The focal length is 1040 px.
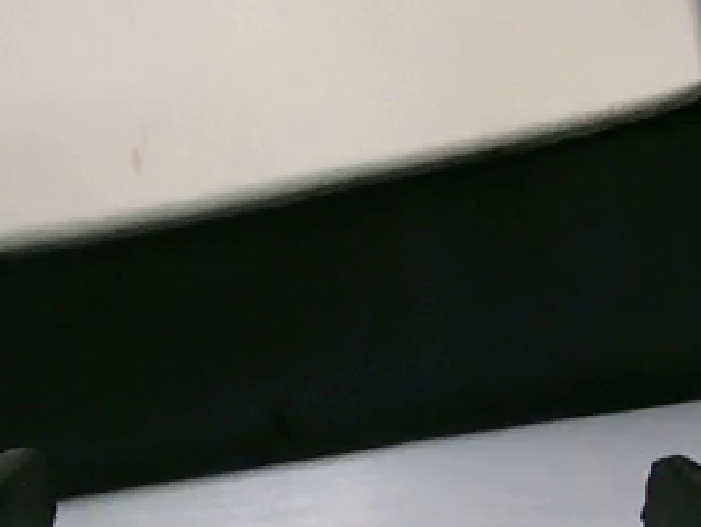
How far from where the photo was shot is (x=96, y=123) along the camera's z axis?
0.283 m

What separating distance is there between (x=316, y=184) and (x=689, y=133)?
95mm

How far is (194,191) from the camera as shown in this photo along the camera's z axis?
0.276m

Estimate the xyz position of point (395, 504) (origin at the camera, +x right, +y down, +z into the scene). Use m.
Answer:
(0.012, 0.066, 0.280)

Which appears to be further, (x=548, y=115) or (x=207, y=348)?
(x=207, y=348)

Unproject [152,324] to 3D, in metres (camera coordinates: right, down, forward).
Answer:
(-0.054, 0.017, 0.287)

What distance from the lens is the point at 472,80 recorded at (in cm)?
26.3

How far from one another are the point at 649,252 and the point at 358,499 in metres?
0.102

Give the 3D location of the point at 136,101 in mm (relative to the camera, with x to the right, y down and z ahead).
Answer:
(-57, -42, 282)

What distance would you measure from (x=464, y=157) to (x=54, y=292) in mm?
120

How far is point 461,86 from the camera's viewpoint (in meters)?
0.264

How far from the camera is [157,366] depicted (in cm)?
28.6

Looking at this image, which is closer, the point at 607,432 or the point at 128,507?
the point at 607,432

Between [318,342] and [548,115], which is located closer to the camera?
[548,115]

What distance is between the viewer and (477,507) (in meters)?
0.276

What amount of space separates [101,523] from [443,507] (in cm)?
9.9

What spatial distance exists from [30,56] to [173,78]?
0.041 metres

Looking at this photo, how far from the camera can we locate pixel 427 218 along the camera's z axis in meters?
0.273

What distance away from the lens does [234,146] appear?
0.904 ft

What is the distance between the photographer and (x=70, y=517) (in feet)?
0.977

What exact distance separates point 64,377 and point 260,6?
0.375 ft
